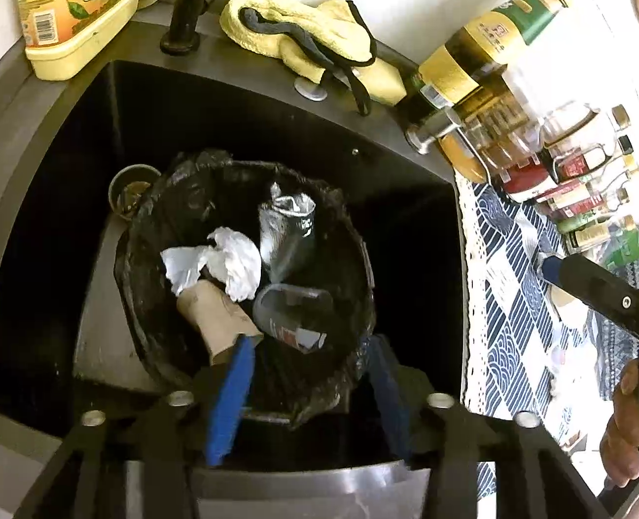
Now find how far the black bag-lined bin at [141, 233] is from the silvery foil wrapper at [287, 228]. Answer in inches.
~5.6 inches
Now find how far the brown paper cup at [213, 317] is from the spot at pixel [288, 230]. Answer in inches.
~4.6 inches
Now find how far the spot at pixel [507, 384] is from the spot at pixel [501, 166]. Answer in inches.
~10.8 inches
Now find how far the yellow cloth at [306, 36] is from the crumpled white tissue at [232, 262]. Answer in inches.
~9.7 inches
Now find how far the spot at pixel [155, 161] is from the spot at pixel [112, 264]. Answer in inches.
~5.4 inches
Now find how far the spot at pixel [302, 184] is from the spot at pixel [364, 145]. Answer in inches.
~3.0 inches
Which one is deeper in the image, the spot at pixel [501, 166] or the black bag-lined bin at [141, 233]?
the spot at pixel [501, 166]
